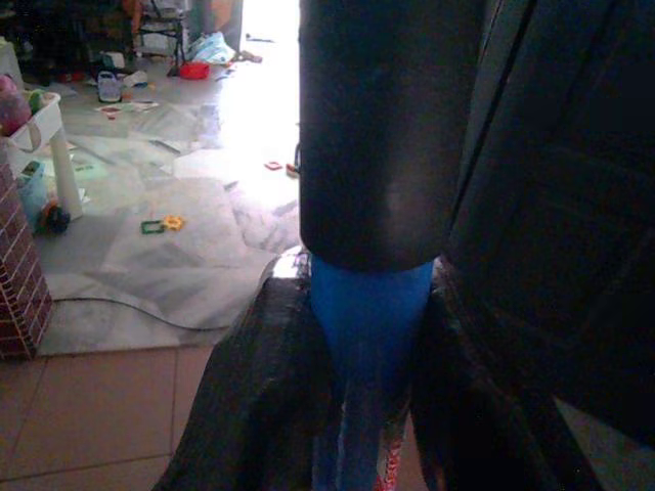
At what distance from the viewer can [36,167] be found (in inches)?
50.85

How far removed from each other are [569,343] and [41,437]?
1.168m

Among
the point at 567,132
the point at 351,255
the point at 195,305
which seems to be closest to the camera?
the point at 351,255

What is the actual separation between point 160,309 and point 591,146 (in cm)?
109.3

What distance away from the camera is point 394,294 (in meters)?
0.065

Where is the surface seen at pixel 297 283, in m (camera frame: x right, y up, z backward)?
(-0.005, -0.008, -0.072)

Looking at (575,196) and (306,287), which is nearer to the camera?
(306,287)

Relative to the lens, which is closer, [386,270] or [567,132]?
[386,270]

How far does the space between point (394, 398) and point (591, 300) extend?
1030 millimetres

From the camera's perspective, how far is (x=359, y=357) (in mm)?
71

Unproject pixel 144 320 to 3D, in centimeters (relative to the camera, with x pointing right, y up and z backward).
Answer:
(-48.1, -21.8, -109.5)

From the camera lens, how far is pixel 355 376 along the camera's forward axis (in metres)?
0.073

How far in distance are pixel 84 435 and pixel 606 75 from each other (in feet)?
4.040

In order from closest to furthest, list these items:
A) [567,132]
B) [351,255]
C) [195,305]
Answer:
[351,255] → [567,132] → [195,305]

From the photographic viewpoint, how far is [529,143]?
34.59 inches

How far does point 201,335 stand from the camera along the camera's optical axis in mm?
1082

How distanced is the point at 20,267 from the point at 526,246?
1.129 m

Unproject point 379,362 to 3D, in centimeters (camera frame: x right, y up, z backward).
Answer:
(0.9, -2.2, -7.2)

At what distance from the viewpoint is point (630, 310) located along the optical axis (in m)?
0.892

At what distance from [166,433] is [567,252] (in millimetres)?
945

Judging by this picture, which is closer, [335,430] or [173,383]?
[335,430]

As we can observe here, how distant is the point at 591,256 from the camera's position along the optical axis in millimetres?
896

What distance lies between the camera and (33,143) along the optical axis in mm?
1050
